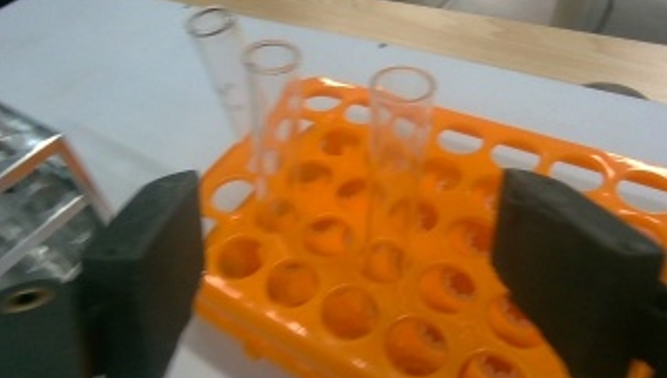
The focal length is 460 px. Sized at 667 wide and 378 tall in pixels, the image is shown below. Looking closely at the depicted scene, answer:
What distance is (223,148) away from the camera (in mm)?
277

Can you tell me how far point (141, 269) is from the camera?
66 mm

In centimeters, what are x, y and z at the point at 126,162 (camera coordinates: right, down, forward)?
(-12.7, -1.6, 27.6)

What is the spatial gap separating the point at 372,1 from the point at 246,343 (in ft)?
1.178

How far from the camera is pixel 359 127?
202 mm

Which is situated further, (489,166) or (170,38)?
(170,38)

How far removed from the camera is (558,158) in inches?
7.04

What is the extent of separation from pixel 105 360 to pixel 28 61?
40.5 centimetres

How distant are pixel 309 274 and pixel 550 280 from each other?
87mm

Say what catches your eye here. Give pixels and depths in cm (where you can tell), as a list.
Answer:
- orange rack (542, 372): 12.4 cm
- clear test tube (399, 152)

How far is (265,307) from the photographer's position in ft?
0.479

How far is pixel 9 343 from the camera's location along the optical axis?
0.055 metres

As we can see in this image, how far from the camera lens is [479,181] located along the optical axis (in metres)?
0.175

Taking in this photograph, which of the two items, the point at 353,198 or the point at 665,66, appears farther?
the point at 665,66

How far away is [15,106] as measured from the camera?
0.332 metres

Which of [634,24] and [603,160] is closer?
[603,160]

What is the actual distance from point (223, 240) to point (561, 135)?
0.195m

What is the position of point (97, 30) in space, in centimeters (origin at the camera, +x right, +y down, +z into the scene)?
(-21.2, -14.2, 40.5)
